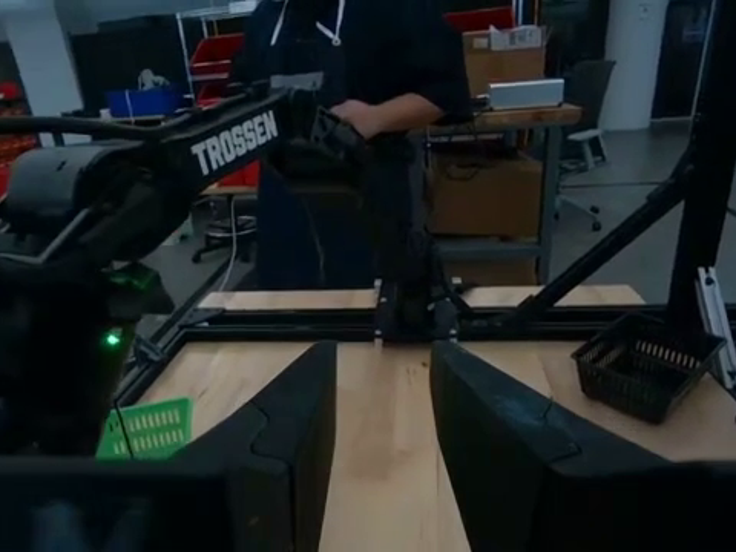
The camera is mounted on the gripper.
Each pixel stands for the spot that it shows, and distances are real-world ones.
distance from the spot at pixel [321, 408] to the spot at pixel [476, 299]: 0.80 meters
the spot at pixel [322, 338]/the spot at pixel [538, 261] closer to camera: the spot at pixel [322, 338]
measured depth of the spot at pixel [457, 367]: 0.09 meters
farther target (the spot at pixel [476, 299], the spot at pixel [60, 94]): the spot at pixel [60, 94]
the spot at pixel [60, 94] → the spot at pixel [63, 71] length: 0.23 meters
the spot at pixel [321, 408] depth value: 0.08 meters
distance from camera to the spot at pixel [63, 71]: 4.90 meters
